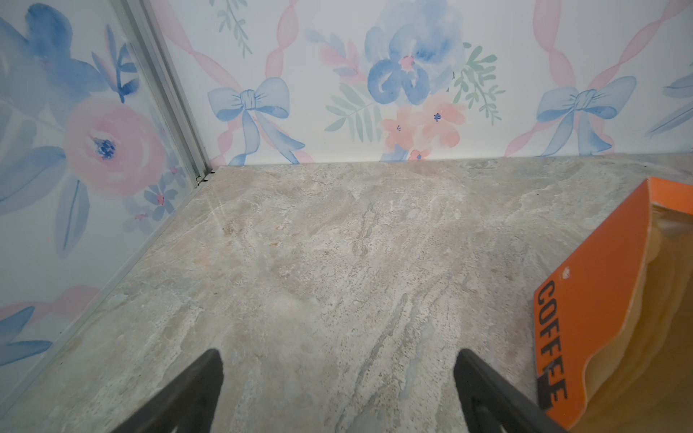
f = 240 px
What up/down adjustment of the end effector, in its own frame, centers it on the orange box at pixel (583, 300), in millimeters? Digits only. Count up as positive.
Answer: -20
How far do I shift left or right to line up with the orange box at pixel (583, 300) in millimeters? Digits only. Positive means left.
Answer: -152
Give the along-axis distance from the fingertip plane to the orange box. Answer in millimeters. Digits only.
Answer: 51
